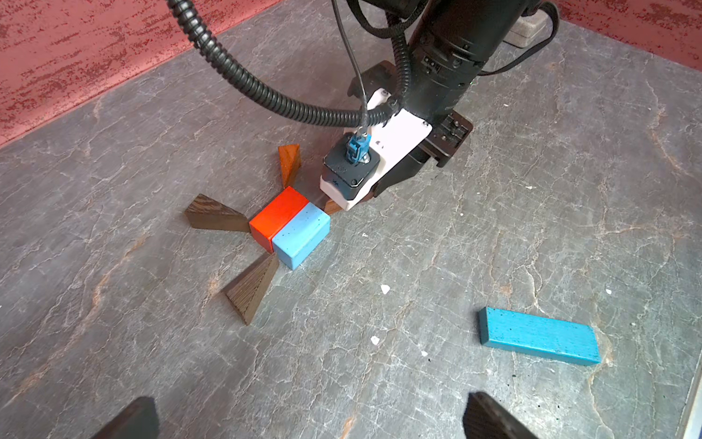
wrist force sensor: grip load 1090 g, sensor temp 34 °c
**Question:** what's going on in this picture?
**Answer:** a black robot arm is reaching down to a small arrangement of coloured blocks and wooden wedges on a grey, marble-look surface, with a separate blue block off to the right.

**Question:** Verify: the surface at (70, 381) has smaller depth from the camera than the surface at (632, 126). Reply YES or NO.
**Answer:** YES

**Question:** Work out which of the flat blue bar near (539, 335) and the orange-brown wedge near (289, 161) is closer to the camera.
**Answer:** The flat blue bar

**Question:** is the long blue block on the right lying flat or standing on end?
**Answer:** it's lying flat on the surface.

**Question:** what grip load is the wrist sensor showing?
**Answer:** 1090 g

